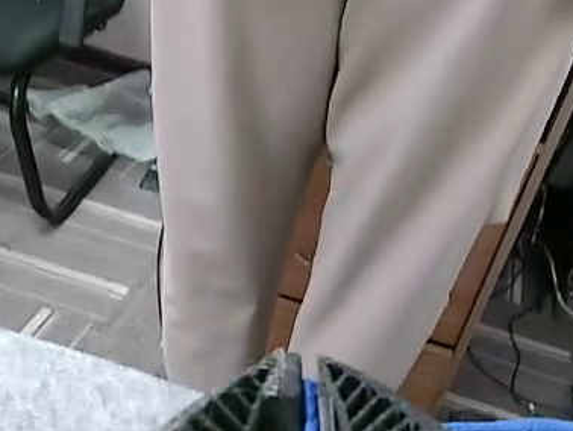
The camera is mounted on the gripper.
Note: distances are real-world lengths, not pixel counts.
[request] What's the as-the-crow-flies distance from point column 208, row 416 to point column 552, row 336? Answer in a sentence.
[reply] As the crow flies, point column 208, row 416 to point column 552, row 336 is 150.8 centimeters.
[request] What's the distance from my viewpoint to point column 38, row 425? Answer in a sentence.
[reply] From the lens, point column 38, row 425 is about 33.6 centimeters away.
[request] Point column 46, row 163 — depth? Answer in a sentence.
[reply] The estimated depth of point column 46, row 163 from the camera is 183.2 centimeters.
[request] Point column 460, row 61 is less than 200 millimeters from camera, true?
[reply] no
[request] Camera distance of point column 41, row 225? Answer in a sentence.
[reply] The depth of point column 41, row 225 is 163.2 centimeters.
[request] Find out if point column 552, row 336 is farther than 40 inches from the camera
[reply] yes
